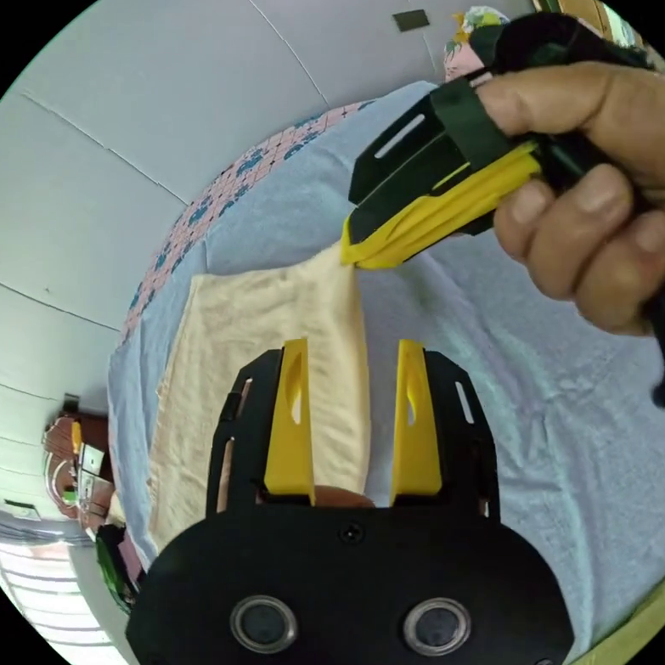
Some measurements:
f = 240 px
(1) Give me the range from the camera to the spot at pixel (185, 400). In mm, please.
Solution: 330
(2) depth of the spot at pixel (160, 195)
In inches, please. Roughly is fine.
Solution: 22
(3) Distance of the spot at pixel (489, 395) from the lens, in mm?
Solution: 157
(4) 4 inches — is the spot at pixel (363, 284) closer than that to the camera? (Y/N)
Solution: N
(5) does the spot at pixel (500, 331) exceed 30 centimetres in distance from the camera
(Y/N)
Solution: N
